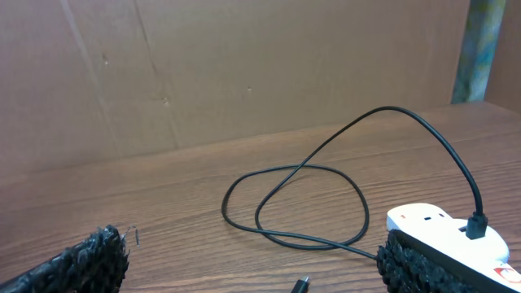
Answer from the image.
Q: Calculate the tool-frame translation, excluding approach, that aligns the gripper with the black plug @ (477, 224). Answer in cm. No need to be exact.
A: 12 cm to the right, 3 cm down
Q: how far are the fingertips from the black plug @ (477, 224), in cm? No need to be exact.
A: 14 cm
